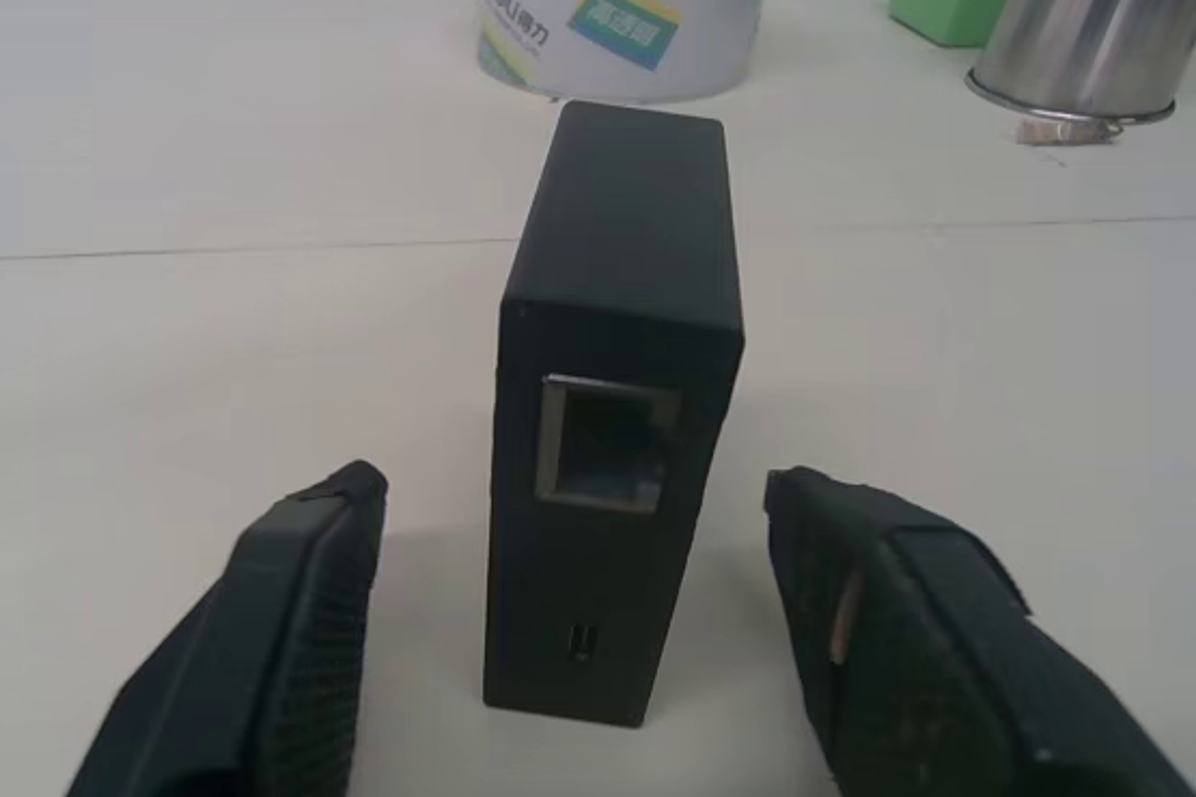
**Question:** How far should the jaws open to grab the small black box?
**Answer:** 2.0 centimeters.

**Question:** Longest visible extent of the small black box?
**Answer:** 8.3 centimeters.

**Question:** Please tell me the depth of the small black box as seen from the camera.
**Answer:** 7.8 centimeters.

